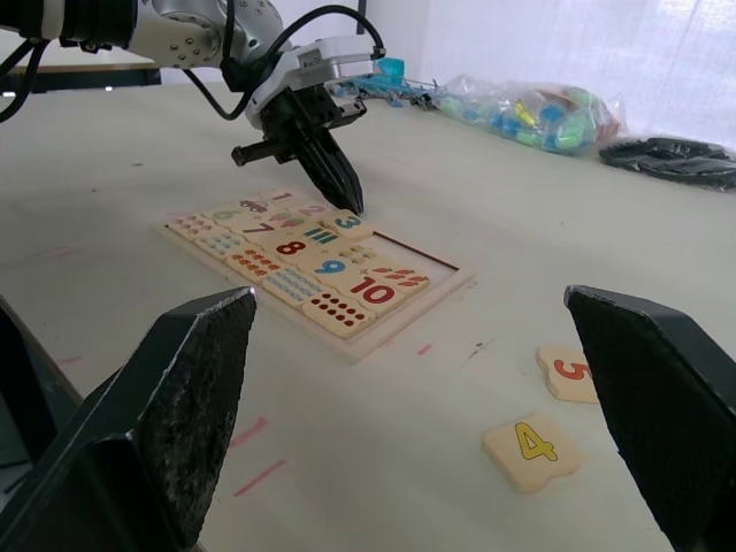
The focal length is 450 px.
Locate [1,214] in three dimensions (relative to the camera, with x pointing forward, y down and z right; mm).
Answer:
(327, -42, -271)

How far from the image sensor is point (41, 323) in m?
0.228

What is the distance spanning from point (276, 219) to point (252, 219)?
1.8 centimetres

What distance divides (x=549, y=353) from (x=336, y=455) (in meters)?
0.130

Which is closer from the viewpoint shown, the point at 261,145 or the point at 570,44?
the point at 261,145

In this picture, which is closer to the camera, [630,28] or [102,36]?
[102,36]

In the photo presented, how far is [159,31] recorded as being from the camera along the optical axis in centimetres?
32.4

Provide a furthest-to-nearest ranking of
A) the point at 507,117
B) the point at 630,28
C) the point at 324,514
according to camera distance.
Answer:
the point at 630,28 > the point at 507,117 > the point at 324,514

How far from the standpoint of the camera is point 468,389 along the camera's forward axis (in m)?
0.214

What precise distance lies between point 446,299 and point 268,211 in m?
0.168

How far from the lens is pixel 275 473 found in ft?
0.550

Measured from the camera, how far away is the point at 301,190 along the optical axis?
0.410 metres

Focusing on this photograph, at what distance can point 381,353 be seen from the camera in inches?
9.10

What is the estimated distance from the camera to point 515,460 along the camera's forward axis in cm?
18.0

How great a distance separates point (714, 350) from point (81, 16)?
37.9 centimetres

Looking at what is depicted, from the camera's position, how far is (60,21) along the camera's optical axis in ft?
0.952

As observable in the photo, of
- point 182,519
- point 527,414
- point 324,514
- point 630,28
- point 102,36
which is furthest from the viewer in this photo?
point 630,28

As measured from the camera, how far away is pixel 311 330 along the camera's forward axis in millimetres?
241

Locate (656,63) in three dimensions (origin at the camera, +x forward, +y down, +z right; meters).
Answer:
(0.756, -0.357, 0.500)

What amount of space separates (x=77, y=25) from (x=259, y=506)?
12.80 inches

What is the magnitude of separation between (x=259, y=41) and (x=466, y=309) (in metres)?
0.261

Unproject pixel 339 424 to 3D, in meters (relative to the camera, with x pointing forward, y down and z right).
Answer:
(0.189, 0.066, -0.011)

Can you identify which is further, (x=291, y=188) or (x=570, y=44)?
(x=570, y=44)
